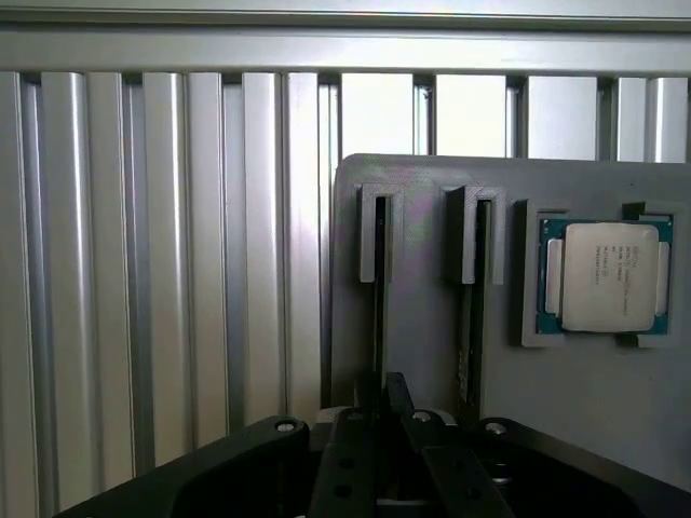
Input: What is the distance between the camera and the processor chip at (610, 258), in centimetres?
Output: 16.0
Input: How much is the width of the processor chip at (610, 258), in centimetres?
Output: 3.7
